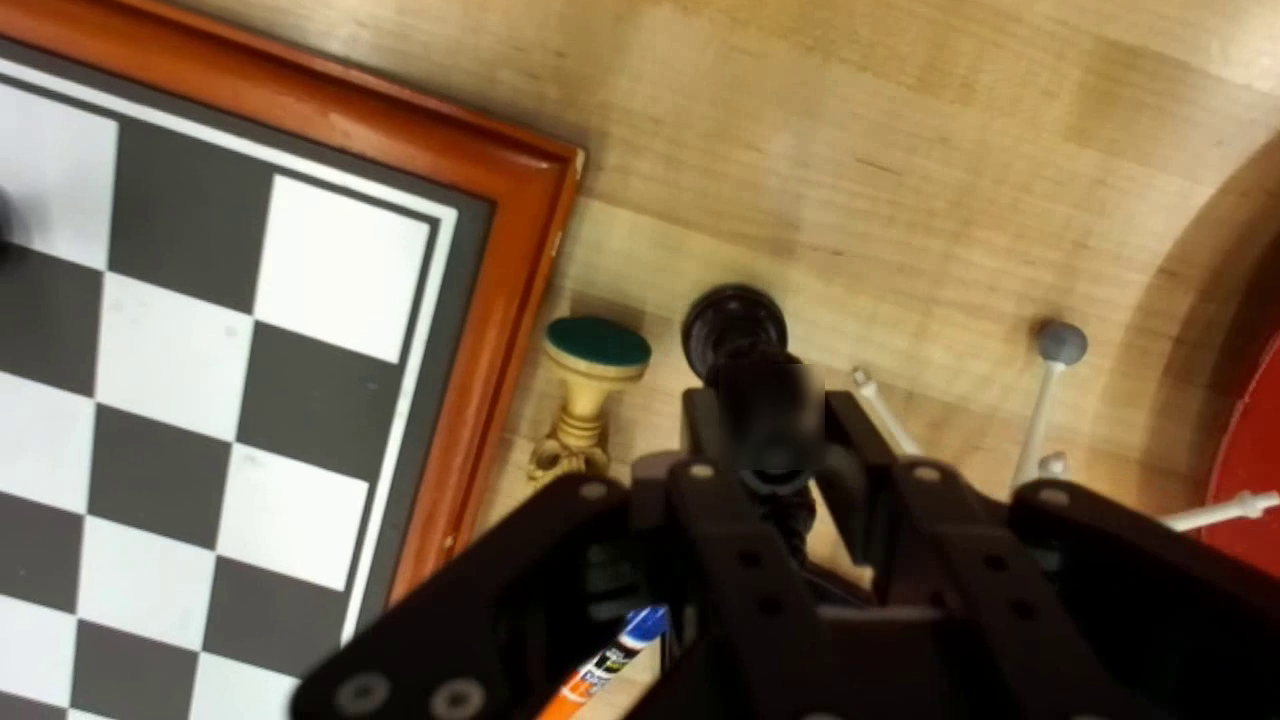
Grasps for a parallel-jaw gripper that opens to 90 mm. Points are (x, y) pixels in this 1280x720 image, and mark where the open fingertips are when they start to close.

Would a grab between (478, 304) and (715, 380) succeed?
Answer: Yes

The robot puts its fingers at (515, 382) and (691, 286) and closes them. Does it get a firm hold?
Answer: No

